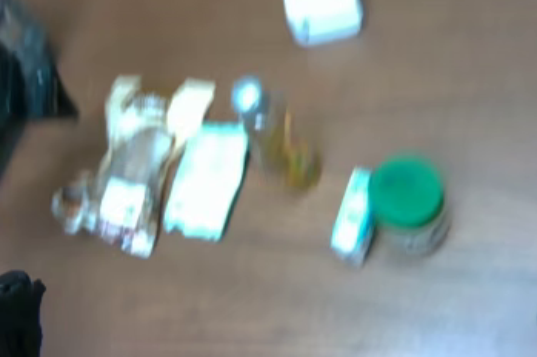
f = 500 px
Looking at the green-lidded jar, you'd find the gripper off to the left in this shot.
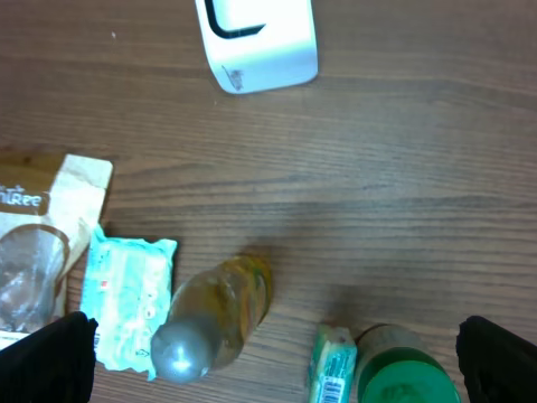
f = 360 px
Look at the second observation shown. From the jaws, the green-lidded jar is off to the right as seen in the photo.
